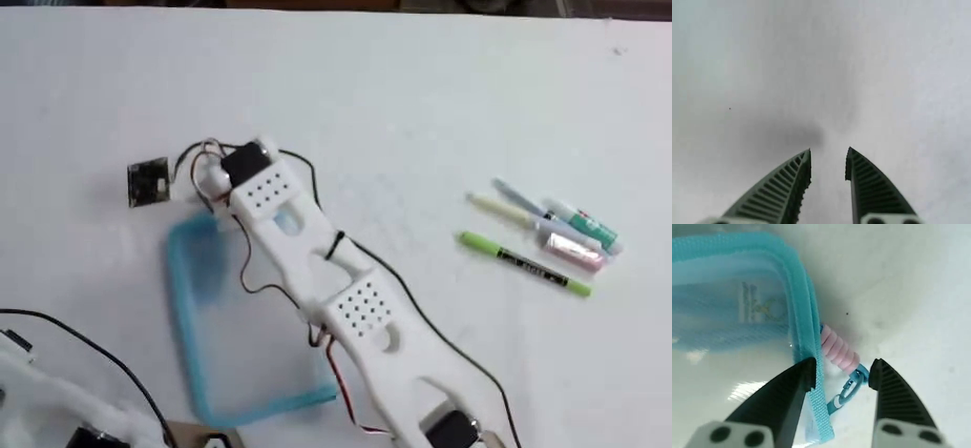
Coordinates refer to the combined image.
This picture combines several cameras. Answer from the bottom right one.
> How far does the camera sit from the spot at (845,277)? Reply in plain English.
Around 15.3 cm.
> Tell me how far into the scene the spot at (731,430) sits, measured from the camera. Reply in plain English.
Its depth is about 7.4 cm.
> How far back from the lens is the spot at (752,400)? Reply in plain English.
That's 9.6 cm.
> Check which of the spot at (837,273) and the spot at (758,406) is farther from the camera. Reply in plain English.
I think the spot at (837,273).
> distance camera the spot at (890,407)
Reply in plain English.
It's 9.2 cm away.
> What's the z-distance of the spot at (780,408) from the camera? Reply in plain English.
Close to 9.4 cm.
